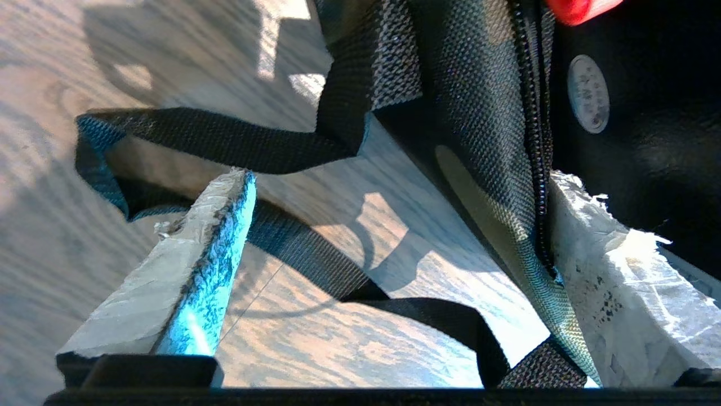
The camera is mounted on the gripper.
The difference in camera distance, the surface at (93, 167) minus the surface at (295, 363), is -9 cm.
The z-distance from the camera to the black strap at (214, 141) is 18 cm.
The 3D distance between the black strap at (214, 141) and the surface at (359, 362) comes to 20 cm.
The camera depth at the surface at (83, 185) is 19 cm.
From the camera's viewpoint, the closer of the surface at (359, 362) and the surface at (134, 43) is the surface at (134, 43).
